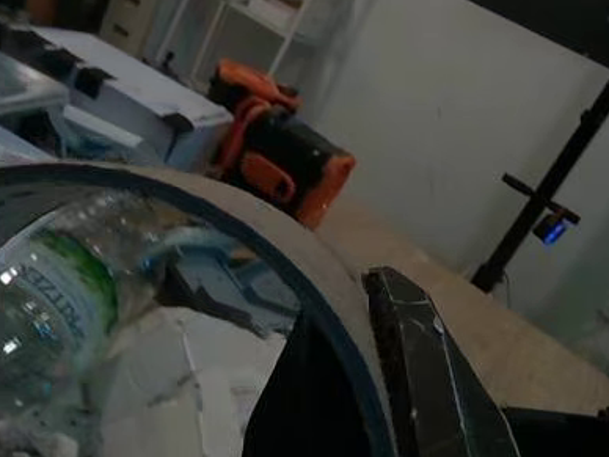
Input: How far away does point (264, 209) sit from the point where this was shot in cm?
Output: 8.2
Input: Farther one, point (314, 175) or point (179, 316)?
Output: point (314, 175)
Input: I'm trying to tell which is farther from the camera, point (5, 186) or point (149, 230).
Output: point (149, 230)
